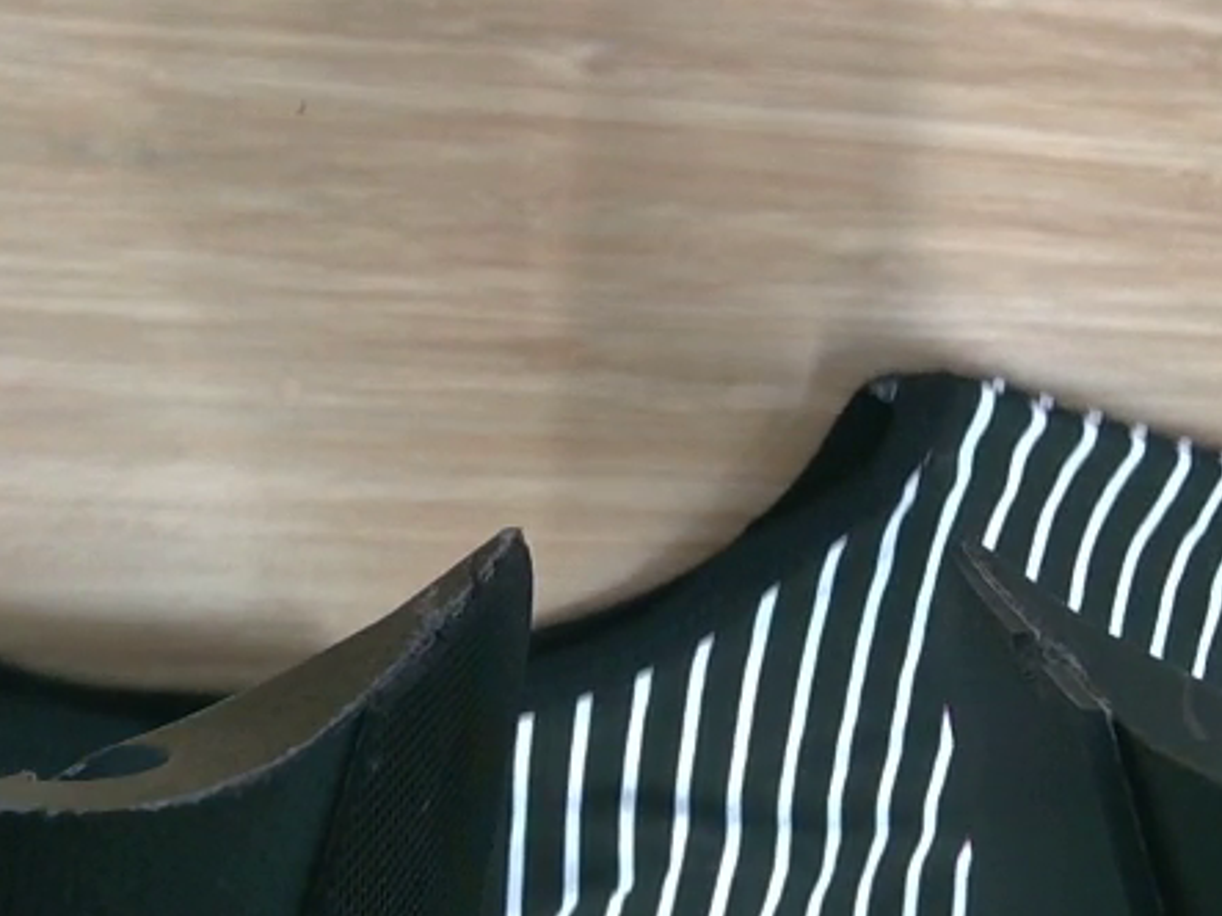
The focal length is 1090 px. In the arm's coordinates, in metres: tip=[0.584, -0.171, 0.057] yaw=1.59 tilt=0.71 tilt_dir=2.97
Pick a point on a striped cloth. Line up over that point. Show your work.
Striped cloth: at (729, 884)
Going straight down, the gripper lands at: (709, 491)
Offset right in the picture ≈ 0.004 m
Offset up in the picture ≈ -0.074 m
Picture right, in the arm's axes = (cos(yaw), sin(yaw)) = (cos(1.59), sin(1.59)) = (-0.019, 1.000)
Picture up, in the arm's axes = (-sin(yaw), cos(yaw)) = (-1.000, -0.019)
Move = offset right × picture right + offset up × picture up = 0.004 × (-0.019, 1.000) + (-0.074) × (-1.000, -0.019) = (0.074, 0.005) m
Goal = tip + move = (0.584, -0.171) + (0.074, 0.005) = (0.658, -0.166) m
Distance to move = √(0.074² + 0.005²) = 0.074 m
Lined up to begin with (within 0.02 m)? 0.074 ≥ 0.02, so no
